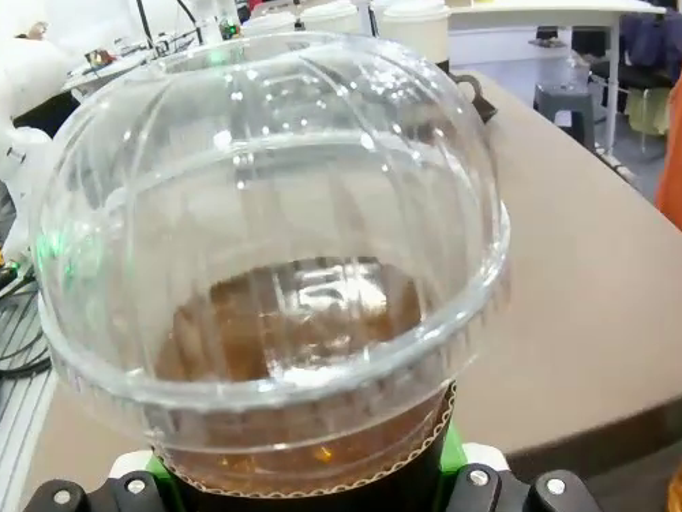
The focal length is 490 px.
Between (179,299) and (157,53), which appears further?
(157,53)

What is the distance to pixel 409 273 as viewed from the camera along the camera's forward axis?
0.07 m

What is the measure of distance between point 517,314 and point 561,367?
0.06 m

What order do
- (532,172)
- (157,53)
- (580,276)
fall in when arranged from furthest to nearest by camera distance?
(157,53)
(532,172)
(580,276)

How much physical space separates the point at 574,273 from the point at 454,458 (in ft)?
1.07

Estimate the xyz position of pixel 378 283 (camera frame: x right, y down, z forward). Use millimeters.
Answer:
(6, 4, 74)

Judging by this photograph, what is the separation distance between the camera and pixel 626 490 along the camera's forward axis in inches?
8.76

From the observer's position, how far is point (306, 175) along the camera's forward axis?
0.245 ft

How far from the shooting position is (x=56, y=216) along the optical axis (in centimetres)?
7.4

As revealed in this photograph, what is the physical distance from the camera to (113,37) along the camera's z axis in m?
2.17

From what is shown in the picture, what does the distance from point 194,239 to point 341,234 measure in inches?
0.88

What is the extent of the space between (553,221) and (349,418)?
0.44 m

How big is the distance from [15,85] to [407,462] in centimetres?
80.6

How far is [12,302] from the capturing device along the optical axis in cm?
74.5

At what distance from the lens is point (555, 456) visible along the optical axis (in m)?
0.23

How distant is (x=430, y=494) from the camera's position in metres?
0.10

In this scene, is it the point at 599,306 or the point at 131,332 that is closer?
the point at 131,332

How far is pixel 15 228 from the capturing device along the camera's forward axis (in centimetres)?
74.0

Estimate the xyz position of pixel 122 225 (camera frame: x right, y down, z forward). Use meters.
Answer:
(-0.034, -0.005, 0.072)

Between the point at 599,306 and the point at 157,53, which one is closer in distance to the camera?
the point at 599,306

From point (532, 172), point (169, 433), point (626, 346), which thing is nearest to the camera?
point (169, 433)

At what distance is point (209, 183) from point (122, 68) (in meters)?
2.33

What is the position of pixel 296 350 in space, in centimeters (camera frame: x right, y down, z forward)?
(-0.6, 1.4, 7.0)
